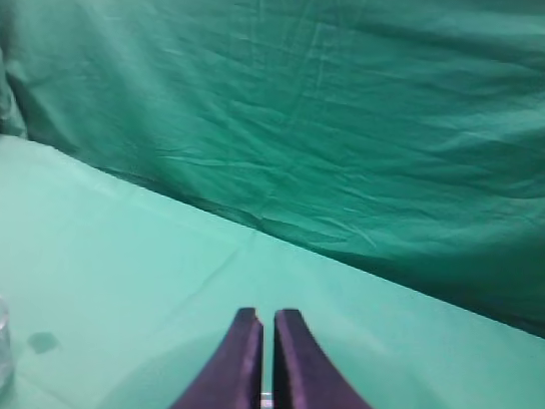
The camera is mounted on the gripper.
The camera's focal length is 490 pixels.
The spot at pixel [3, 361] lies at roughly 0.485 m from the camera.
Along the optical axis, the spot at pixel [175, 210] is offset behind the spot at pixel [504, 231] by 0.174 m.
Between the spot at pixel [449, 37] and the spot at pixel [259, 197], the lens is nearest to the spot at pixel [449, 37].
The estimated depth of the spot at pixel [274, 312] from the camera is 0.582 m.
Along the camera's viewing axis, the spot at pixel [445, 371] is 0.528 m out.
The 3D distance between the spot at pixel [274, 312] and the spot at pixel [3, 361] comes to 0.283 m.
